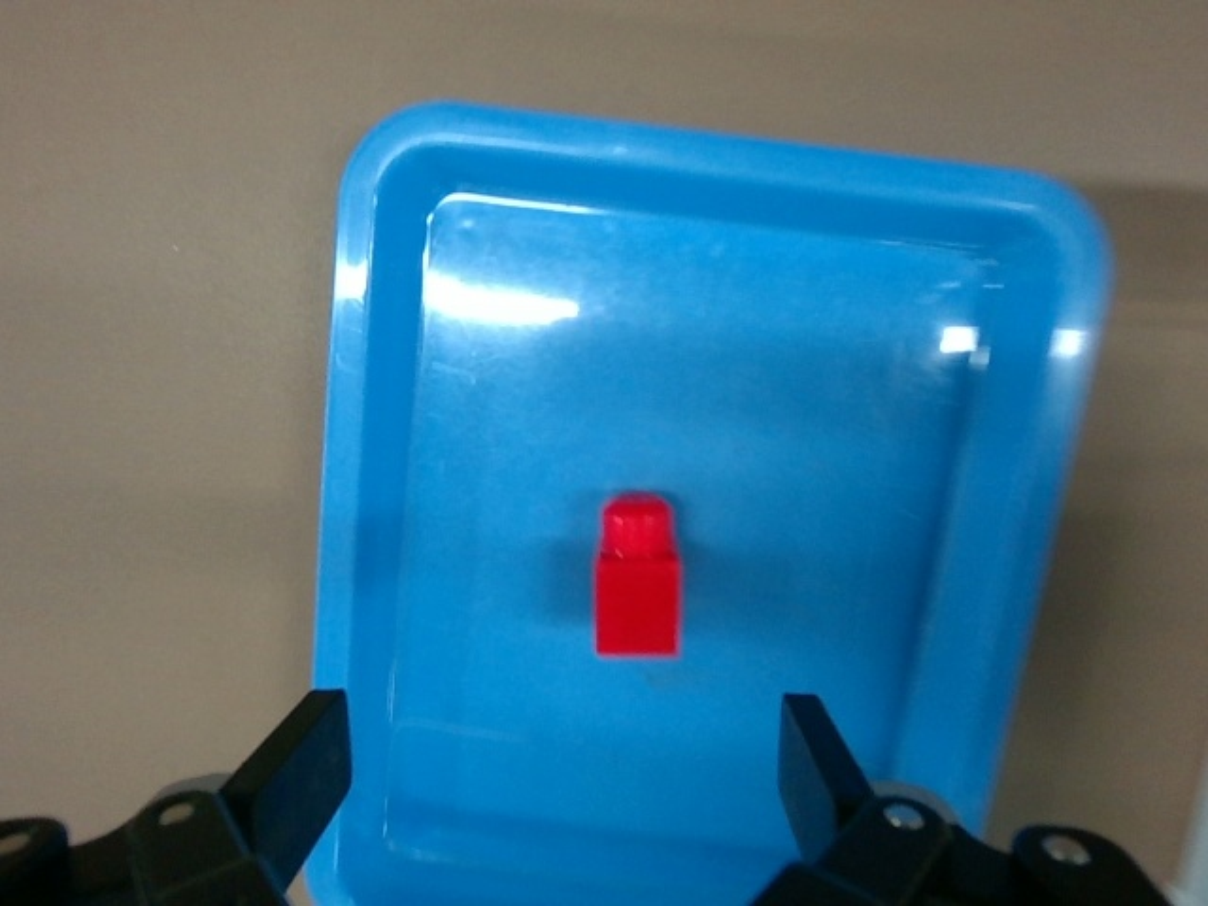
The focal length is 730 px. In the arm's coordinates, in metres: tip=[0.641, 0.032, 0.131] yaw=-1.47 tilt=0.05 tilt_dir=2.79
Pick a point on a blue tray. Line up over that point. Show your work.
Blue tray: pixel (823, 348)
Spot straight below the gripper: (587, 593)
Error right in the picture: about 0.091 m
Error up in the picture: about 0.088 m
Picture right, in the arm's axes = (cos(yaw), sin(yaw)) = (cos(-1.47), sin(-1.47)) = (0.101, -0.995)
Picture up, in the arm's axes = (-sin(yaw), cos(yaw)) = (0.995, 0.101)
Move = error right * picture right + error up * picture up = 0.091 * (0.101, -0.995) + 0.088 * (0.995, 0.101) = (0.097, -0.082) m
Target = tip + move = (0.641, 0.032) + (0.097, -0.082) = (0.738, -0.050) m
Length of the move = sqrt(0.097^2 + (-0.082)^2) = 0.127 m
Lined up to begin with (within 0.02 m)? 0.127 >= 0.02, so no
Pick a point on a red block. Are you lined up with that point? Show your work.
Red block: pixel (638, 584)
Spot straight below the gripper: (587, 593)
Error right in the picture: about 0.019 m
Error up in the picture: about 0.004 m
Picture right, in the arm's axes = (cos(yaw), sin(yaw)) = (cos(-1.47), sin(-1.47)) = (0.101, -0.995)
Picture up, in the arm's axes = (-sin(yaw), cos(yaw)) = (0.995, 0.101)
Move = error right * picture right + error up * picture up = 0.019 * (0.101, -0.995) + 0.004 * (0.995, 0.101) = (0.006, -0.019) m
Target = tip + move = (0.641, 0.032) + (0.006, -0.019) = (0.647, 0.013) m
Length of the move = sqrt(0.006^2 + (-0.019)^2) = 0.01992 m
Lined up (within 0.02 m)? 0.01992 < 0.02, so yes
